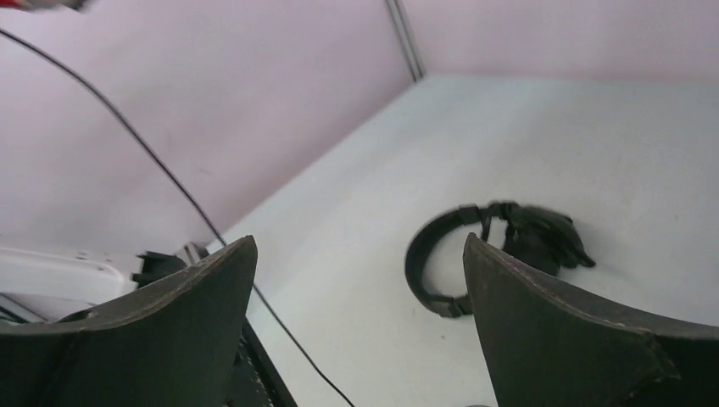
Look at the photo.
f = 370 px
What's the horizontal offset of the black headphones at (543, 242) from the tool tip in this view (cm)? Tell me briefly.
17.8cm right to line up with the black headphones at (543, 242).
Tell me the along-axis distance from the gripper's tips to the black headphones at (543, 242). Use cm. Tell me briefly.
11.2cm ahead.
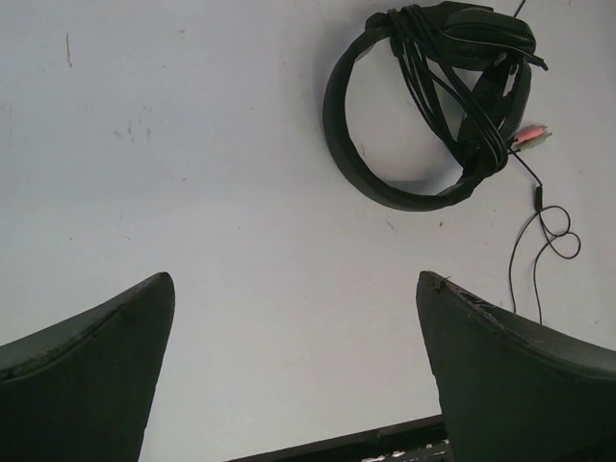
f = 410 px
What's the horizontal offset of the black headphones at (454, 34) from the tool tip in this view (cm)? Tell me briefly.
12.9cm right to line up with the black headphones at (454, 34).
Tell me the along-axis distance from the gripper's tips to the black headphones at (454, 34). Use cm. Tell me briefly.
25.6cm ahead.
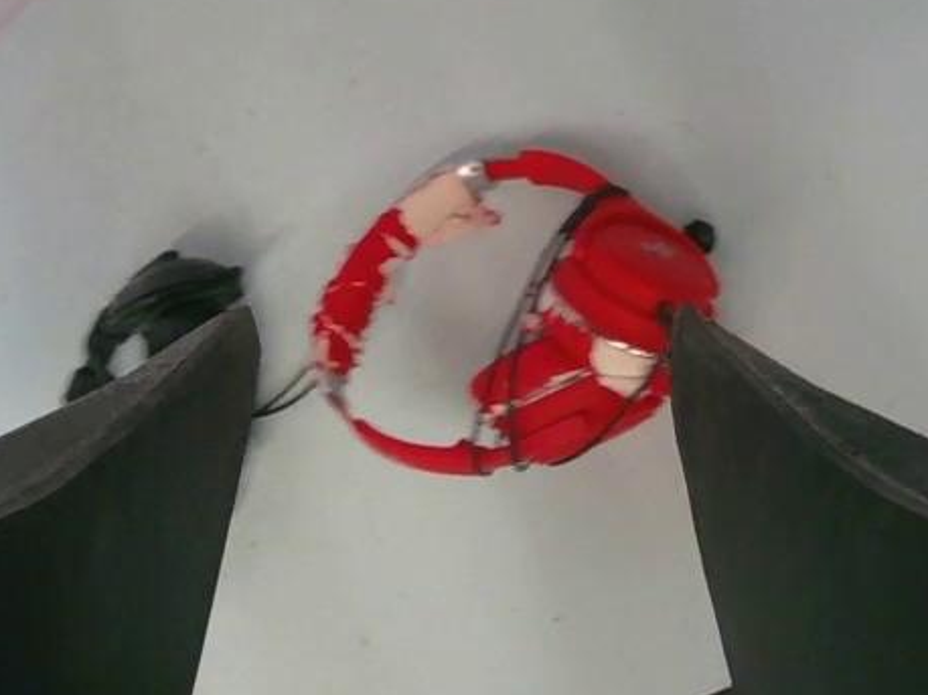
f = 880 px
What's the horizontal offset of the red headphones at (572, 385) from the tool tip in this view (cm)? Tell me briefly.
4.5cm right to line up with the red headphones at (572, 385).
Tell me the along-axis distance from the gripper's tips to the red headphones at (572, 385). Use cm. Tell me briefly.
9.8cm ahead.
